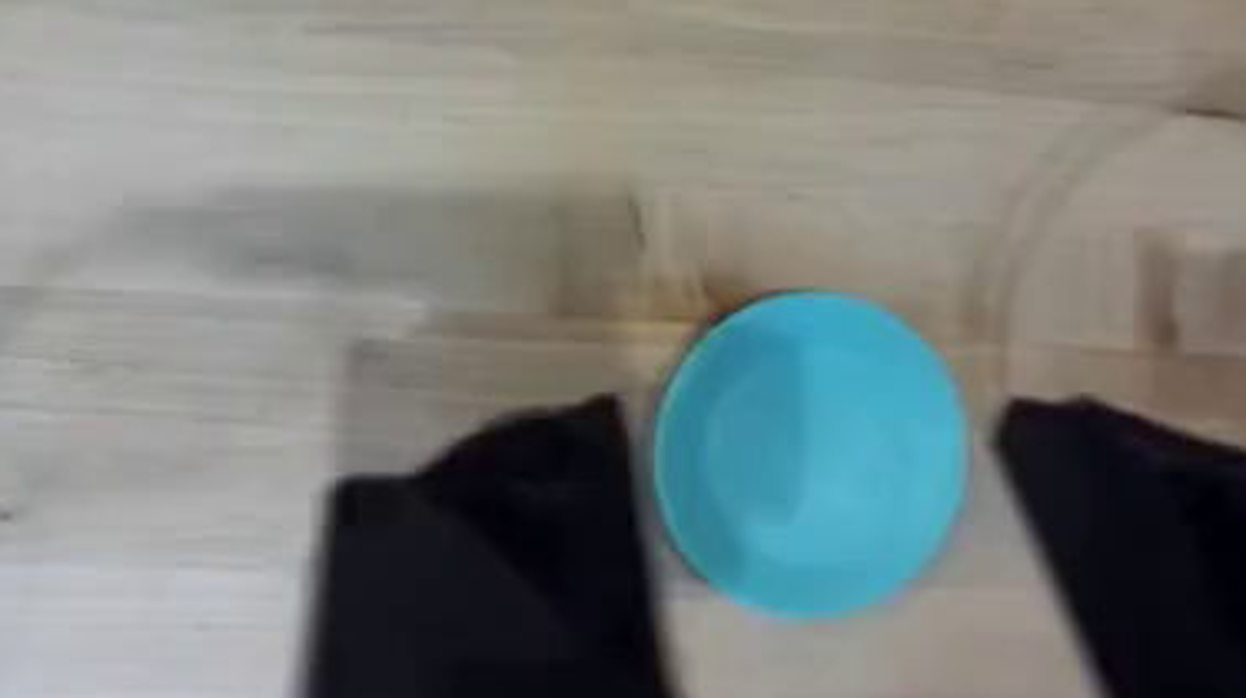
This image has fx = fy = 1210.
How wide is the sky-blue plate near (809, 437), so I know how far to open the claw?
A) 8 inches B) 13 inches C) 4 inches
C) 4 inches
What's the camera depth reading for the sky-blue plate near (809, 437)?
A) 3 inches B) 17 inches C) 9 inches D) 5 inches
B) 17 inches
